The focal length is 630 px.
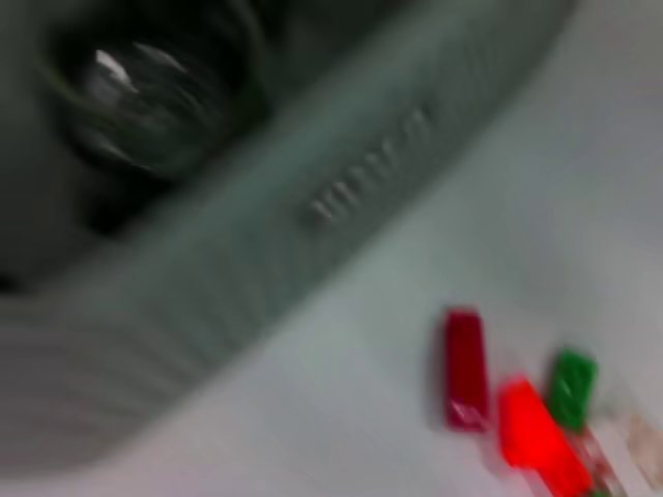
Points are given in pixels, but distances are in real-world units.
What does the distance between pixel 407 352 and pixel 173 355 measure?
113 mm

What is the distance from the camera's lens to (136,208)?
29.3 cm

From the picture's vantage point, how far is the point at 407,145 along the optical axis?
8.12 inches

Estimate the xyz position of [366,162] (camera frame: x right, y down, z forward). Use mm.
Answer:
(12, -27, 185)

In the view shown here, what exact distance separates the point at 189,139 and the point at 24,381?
16.9 centimetres

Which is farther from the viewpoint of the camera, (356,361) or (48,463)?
(356,361)

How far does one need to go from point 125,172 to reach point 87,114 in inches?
1.26

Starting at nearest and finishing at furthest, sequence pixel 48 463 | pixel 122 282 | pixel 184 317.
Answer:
1. pixel 122 282
2. pixel 184 317
3. pixel 48 463

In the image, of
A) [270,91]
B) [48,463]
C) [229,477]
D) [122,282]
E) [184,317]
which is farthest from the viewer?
[270,91]

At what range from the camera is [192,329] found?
193mm

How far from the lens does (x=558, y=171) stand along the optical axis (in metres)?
0.299

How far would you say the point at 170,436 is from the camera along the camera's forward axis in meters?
0.264

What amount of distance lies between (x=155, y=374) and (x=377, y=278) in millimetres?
115

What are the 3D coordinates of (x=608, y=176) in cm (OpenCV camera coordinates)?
(13.3, -3.6, 29.8)

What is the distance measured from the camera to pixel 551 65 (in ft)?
1.027

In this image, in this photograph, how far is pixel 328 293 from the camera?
0.924 feet

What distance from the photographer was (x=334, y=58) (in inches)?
12.14

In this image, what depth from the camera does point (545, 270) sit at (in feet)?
0.939

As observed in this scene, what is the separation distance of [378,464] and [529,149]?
0.528 ft

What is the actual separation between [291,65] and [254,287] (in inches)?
5.79

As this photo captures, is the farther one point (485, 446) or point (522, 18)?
point (485, 446)

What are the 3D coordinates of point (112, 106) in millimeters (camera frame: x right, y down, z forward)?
(-99, -68, 296)

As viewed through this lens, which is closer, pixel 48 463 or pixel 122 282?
pixel 122 282
